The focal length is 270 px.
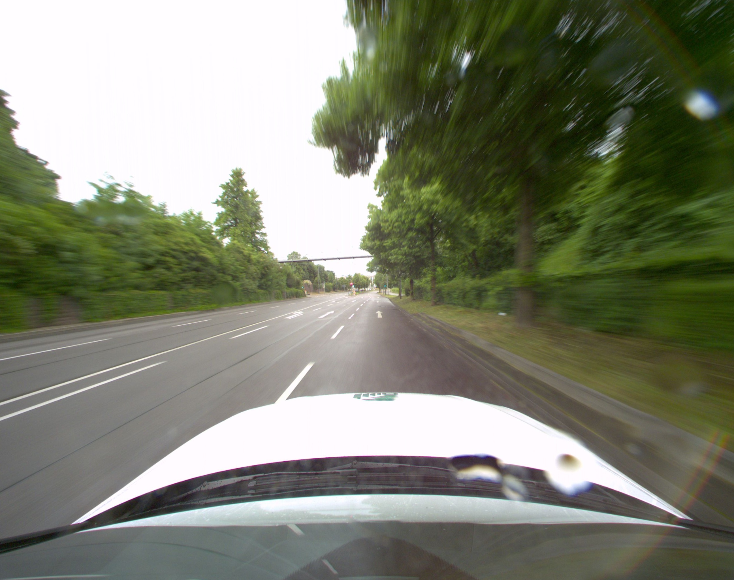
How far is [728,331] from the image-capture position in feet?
10.9

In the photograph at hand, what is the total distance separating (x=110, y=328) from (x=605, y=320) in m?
17.3

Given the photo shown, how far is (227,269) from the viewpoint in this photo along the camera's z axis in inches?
976

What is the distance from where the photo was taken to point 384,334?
9.33 m

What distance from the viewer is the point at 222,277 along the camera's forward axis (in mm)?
24350

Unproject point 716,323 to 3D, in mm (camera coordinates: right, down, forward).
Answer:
(4304, 434, 3431)

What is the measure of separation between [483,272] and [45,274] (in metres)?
26.5

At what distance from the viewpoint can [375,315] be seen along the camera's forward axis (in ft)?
55.3

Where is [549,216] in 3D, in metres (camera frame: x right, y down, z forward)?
(12.38, -4.91, 19.12)

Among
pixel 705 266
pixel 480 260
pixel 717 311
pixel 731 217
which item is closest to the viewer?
pixel 717 311

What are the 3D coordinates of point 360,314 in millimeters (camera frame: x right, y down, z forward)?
(-755, 1647, 17488)

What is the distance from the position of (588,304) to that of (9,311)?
56.9ft

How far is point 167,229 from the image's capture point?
19.6 m

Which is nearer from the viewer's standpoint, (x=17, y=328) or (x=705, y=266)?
(x=705, y=266)

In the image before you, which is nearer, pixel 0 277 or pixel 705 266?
pixel 705 266

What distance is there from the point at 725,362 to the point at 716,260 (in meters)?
4.82

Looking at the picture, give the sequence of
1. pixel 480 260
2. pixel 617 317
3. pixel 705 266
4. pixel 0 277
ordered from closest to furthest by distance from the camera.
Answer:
pixel 617 317
pixel 705 266
pixel 0 277
pixel 480 260

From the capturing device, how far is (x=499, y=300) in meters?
9.23

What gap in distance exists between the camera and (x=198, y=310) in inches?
760

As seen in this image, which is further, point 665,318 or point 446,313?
point 446,313

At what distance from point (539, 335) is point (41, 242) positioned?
690 inches

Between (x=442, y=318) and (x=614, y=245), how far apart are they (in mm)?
7988

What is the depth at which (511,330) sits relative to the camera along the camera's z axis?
658cm
